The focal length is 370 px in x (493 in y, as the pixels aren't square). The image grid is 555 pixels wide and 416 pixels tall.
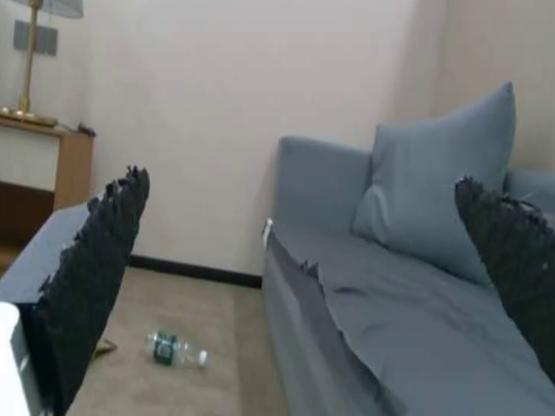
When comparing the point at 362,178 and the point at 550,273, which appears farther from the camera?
the point at 362,178

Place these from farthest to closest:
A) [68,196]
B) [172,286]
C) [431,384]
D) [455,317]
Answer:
[172,286], [68,196], [455,317], [431,384]

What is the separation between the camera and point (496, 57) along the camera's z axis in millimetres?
1464

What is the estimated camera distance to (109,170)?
169.2cm

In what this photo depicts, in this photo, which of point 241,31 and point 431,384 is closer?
point 431,384

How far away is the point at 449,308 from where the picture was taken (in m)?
0.794

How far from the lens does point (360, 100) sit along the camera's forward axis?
183.4 centimetres

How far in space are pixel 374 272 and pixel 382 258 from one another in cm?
21.4

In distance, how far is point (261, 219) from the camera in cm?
181.2

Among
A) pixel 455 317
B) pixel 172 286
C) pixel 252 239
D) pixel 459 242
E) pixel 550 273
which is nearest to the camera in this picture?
pixel 550 273

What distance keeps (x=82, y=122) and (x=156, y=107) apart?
33.7 centimetres

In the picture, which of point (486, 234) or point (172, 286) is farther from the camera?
point (172, 286)

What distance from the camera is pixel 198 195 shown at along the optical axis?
1.757 m

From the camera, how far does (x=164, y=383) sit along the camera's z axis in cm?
100.5

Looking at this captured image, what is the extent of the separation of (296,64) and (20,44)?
1255 mm

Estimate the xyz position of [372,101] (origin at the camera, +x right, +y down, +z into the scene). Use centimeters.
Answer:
(47.5, -40.3, 184.3)

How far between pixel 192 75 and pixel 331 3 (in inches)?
28.59

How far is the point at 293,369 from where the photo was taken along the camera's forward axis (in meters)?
0.886

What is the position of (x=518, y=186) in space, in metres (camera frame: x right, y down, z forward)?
(0.738, -0.052, 1.143)

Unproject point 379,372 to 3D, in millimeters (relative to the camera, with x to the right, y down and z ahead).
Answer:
(134, 162, 498)

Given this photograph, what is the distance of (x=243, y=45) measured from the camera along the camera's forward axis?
1734 mm

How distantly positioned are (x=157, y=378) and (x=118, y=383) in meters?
0.100

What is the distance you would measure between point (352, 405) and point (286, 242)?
700 mm
